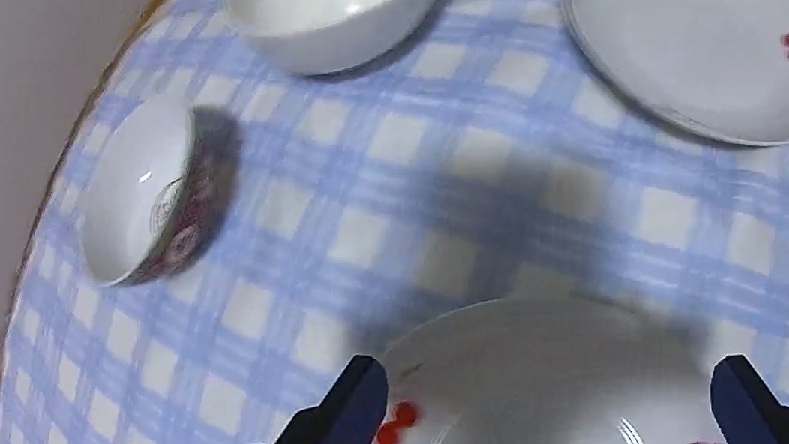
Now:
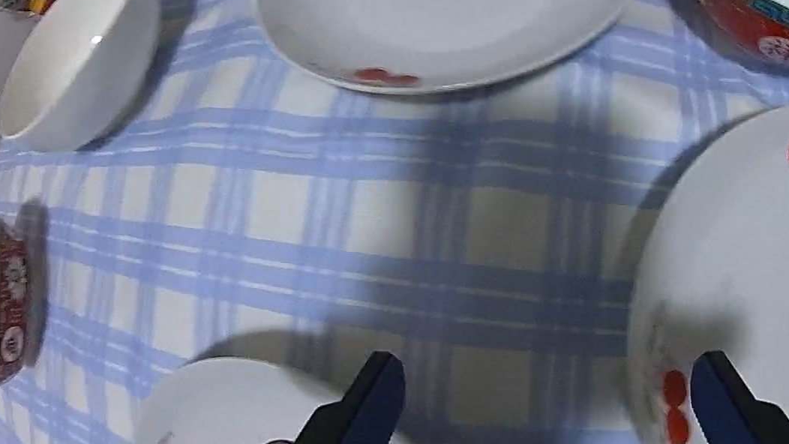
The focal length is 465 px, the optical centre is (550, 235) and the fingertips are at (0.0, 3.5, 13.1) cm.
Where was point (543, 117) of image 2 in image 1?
[771, 175]
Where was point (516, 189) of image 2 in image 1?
[758, 219]
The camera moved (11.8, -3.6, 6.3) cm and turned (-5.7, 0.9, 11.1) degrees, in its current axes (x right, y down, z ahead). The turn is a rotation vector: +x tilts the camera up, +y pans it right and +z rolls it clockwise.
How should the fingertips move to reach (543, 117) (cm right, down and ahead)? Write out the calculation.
Match in image 1: (771, 175)
Lens distortion: too large to triangulate
Depth ≈ 17.9 cm
Right of the camera ≈ -0.3 cm
Down from the camera ≈ -4.7 cm
Offset = (right, down, depth) - fingertips = (-0.3, -4.7, 17.9) - (0.0, 3.5, 13.1) = (-0.3, -8.2, 4.8) cm
Between the fingers? no
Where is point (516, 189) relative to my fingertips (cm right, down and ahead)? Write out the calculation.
Match in image 1: (758, 219)
Lens distortion: too large to triangulate
Depth ≈ 17.3 cm
Right of the camera = (x - centre x) × depth / focal length = (516 - 550) × 17.3 / 465 = -1.3 cm
Down from the camera = (y - centre y) × depth / focal length = (189 - 235) × 17.3 / 465 = -1.7 cm
Offset = (right, down, depth) - fingertips = (-1.3, -1.7, 17.3) - (0.0, 3.5, 13.1) = (-1.3, -5.2, 4.2) cm
Between the fingers? no
